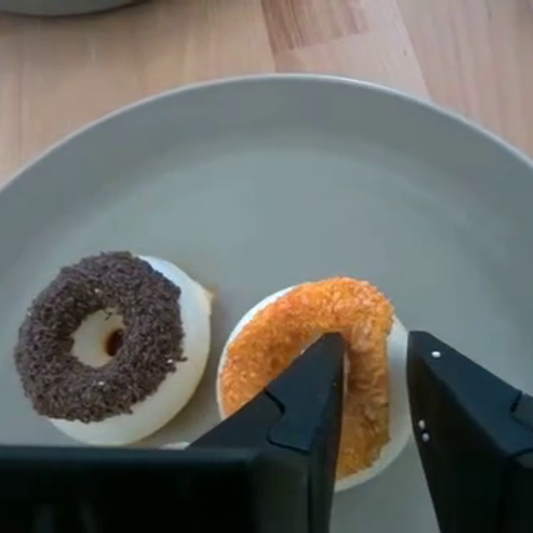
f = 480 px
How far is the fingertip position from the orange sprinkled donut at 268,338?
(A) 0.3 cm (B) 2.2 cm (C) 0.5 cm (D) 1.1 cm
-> B
